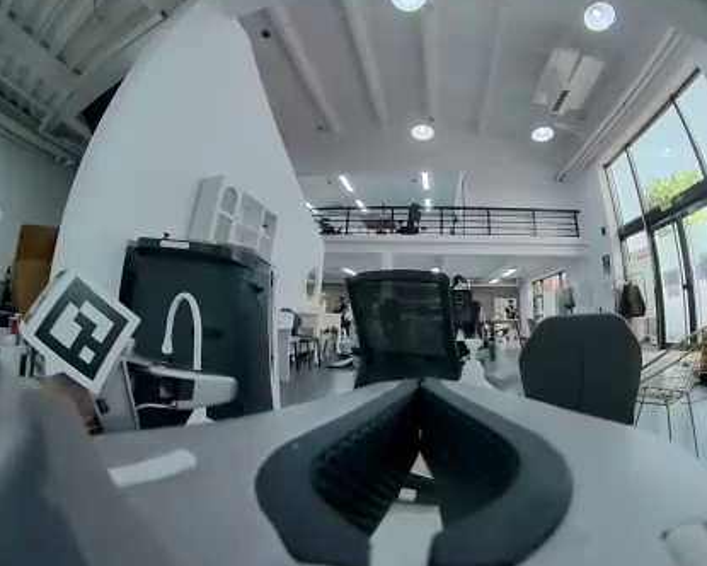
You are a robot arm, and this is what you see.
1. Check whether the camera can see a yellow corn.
no
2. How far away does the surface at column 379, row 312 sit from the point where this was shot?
1.04 m
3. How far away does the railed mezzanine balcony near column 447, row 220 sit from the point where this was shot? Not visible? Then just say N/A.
6.01 m
